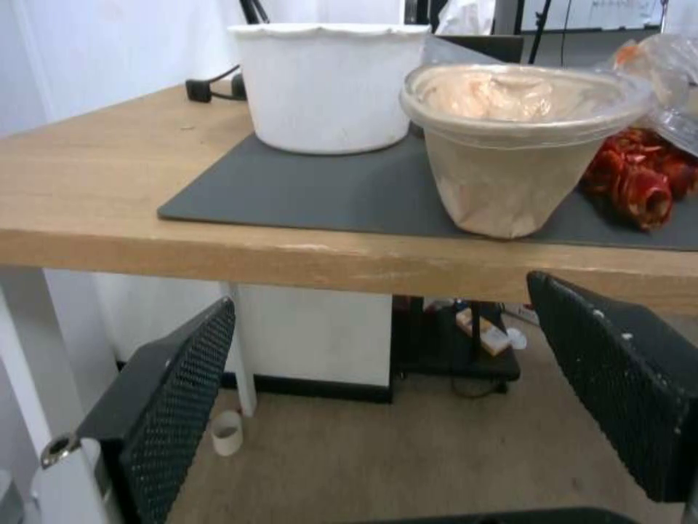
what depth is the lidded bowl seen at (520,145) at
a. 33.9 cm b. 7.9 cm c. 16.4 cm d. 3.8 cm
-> c.
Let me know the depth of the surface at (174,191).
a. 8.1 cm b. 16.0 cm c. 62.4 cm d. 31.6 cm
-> d.
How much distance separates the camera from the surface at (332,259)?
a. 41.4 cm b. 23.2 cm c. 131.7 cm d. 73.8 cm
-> b.
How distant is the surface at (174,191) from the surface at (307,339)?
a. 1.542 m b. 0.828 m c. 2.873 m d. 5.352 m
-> b.
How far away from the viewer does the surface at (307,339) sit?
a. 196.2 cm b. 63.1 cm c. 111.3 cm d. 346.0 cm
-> c.
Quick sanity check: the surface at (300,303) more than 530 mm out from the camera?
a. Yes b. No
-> a.
